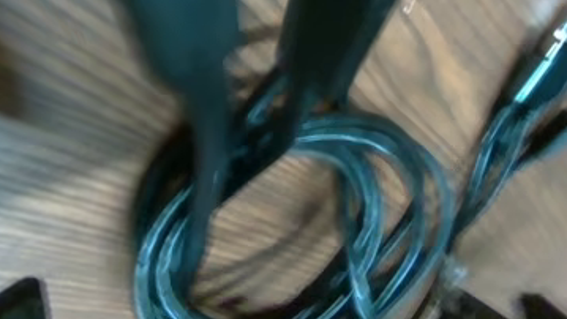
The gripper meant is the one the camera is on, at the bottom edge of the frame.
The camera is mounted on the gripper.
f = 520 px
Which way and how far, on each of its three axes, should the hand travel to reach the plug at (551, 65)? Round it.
Head 12 centimeters right, 0 centimeters up and 13 centimeters forward.
